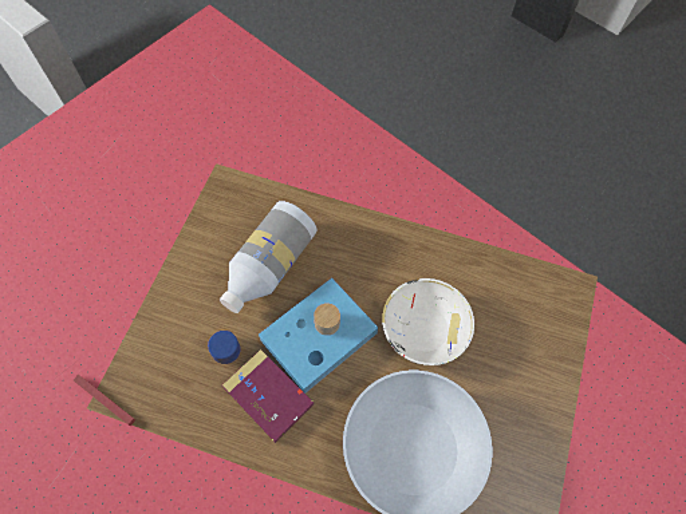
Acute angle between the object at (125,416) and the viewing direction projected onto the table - 56 degrees
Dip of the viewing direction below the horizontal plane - 64 degrees
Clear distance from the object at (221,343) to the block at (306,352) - 2.8cm
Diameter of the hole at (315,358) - 2.0cm
